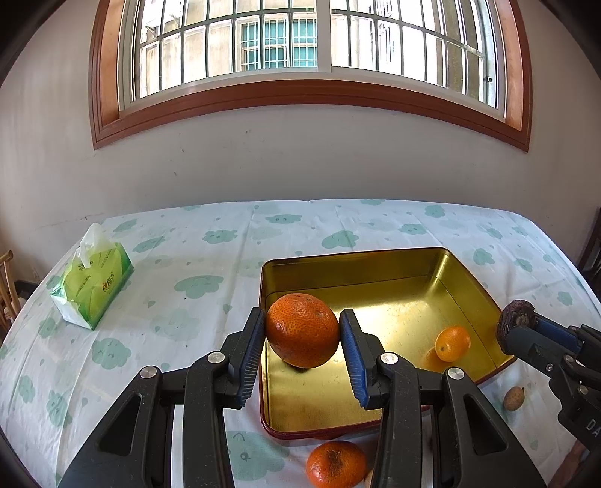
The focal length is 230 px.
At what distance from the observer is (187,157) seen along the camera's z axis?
555 mm

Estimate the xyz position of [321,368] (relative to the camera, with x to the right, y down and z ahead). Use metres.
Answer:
(0.018, 0.106, 0.196)

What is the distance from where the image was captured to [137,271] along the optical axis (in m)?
0.309

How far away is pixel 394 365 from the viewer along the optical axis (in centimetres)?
7.4

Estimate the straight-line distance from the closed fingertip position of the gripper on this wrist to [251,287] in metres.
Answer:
0.169

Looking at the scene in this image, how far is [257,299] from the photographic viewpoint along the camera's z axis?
270mm

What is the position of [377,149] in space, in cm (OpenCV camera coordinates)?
(20.4, -28.2, 55.6)

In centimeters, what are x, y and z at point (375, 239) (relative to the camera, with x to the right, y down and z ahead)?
(12.5, -2.5, 37.9)

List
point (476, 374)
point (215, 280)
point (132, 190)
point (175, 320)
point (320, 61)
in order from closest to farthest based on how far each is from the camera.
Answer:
point (476, 374) → point (175, 320) → point (215, 280) → point (320, 61) → point (132, 190)

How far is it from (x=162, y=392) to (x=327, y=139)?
60.5 cm

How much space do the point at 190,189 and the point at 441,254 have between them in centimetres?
64.7

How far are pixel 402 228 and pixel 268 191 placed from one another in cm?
37.5

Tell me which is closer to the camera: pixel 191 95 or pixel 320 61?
pixel 191 95

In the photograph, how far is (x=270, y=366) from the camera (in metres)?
0.196

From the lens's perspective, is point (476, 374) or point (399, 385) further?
point (476, 374)

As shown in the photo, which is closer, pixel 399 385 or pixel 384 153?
pixel 399 385

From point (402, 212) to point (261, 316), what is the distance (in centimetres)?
44.6

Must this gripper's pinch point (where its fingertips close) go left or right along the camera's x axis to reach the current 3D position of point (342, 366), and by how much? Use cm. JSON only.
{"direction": "right", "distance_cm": 3.8}

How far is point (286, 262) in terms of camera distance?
0.829 ft

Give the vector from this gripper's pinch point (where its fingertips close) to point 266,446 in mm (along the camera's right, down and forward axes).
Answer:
(-28, 115, 2)

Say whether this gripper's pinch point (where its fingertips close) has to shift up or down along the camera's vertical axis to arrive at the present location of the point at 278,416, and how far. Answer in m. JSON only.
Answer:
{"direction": "down", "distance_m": 0.098}

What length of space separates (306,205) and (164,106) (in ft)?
1.618

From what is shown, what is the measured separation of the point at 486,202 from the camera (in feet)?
2.051

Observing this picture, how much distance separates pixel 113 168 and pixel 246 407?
813 mm

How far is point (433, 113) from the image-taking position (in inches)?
18.81

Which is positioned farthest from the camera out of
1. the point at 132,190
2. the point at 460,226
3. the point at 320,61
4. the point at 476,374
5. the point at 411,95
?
the point at 132,190

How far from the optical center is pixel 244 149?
0.555 metres
